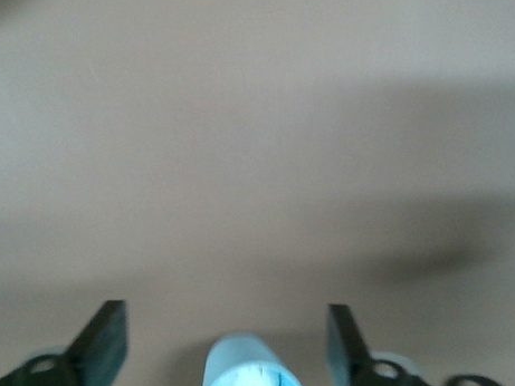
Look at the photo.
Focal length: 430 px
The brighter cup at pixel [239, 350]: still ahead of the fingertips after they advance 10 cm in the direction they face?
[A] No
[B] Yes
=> [B] Yes
